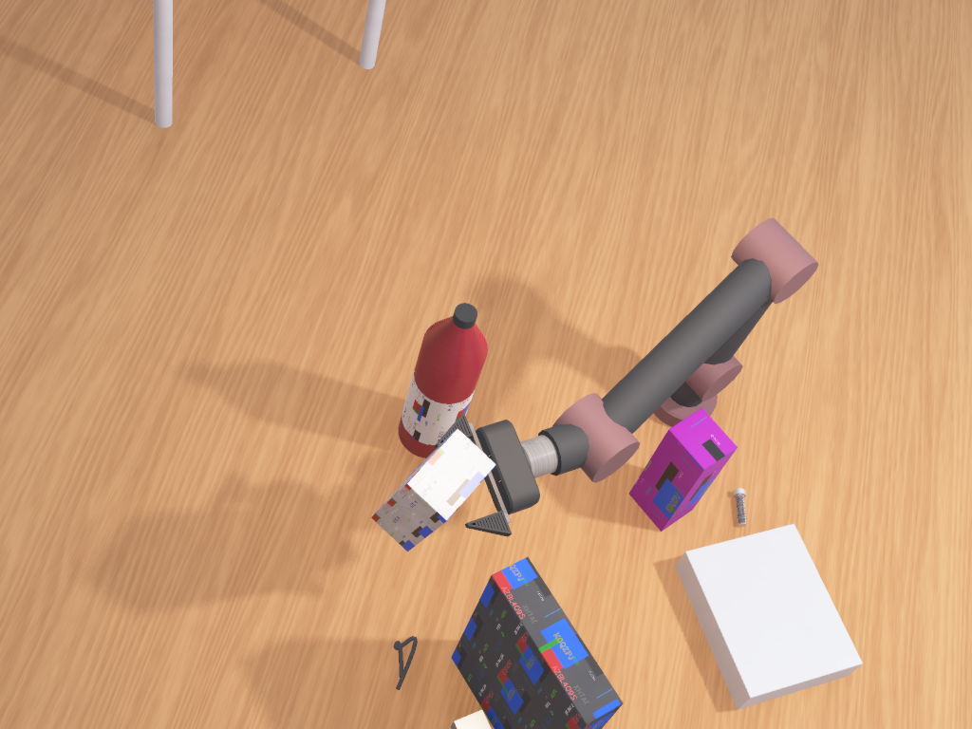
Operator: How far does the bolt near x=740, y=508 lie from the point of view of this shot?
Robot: Around 6.5 ft.
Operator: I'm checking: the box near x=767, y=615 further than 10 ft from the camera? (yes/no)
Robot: no
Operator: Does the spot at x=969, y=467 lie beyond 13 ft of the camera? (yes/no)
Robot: no
